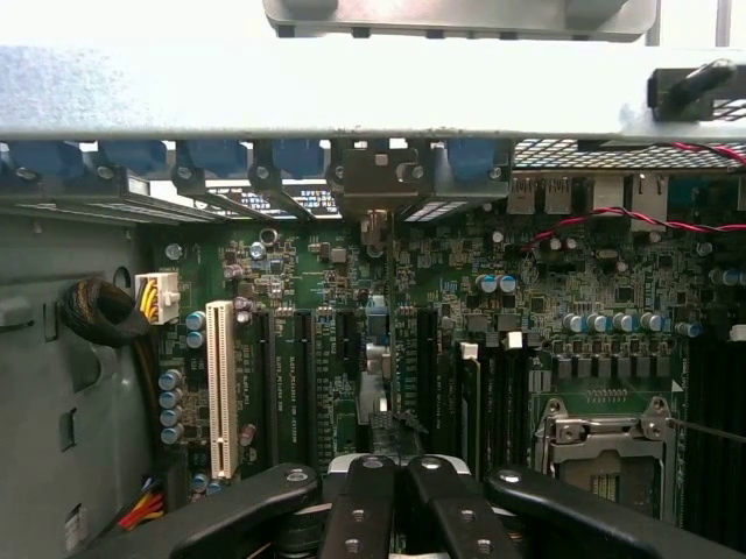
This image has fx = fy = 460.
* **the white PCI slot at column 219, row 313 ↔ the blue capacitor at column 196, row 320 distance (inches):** 0.6
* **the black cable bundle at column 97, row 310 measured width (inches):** 1.2
